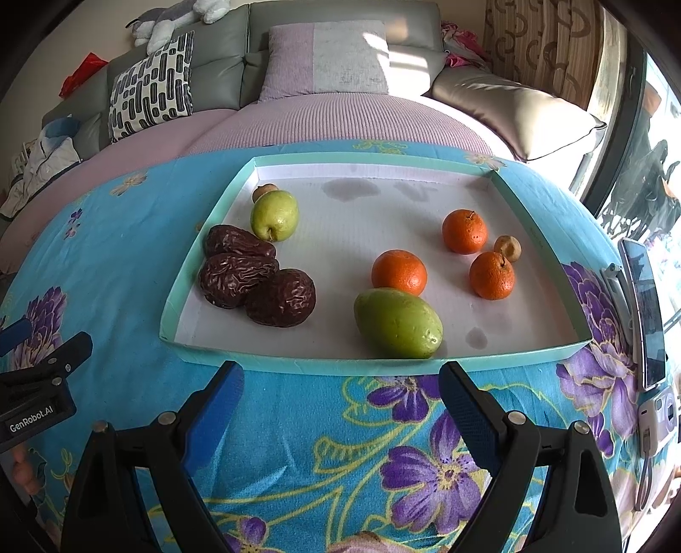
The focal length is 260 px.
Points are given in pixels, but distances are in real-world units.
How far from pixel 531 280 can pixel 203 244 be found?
28.0 cm

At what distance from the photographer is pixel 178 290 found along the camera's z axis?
0.152m

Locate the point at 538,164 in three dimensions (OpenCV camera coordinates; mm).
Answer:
(425, -273, 386)

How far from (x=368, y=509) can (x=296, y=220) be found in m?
0.200

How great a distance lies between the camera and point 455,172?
0.264m

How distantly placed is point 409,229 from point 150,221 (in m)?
0.297

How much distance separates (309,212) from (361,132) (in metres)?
0.273

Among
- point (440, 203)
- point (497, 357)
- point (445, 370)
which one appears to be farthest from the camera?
point (440, 203)

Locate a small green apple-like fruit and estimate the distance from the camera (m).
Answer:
(275, 215), 0.185 m

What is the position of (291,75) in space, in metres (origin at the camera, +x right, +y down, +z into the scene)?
(-0.137, -0.621, 0.547)

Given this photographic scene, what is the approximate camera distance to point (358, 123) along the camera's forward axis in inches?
16.21

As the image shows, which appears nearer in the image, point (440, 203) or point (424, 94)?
point (440, 203)

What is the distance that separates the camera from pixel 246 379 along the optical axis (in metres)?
0.145

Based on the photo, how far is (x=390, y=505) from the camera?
0.323ft

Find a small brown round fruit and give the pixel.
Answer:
(264, 192)

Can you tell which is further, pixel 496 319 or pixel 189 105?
pixel 189 105

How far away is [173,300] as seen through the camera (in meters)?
0.146

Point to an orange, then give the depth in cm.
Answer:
(399, 272), 15.6 cm

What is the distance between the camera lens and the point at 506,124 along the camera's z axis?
16.34 inches

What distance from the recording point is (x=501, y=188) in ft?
0.801
